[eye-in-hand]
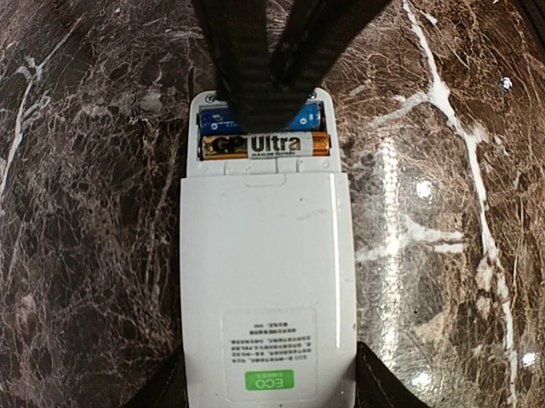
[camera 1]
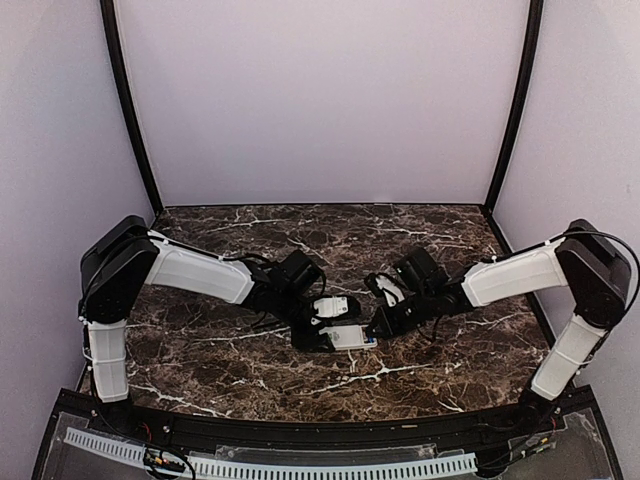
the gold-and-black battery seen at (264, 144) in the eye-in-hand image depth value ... 3.8 inches
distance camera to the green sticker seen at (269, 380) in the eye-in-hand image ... 3.1 inches
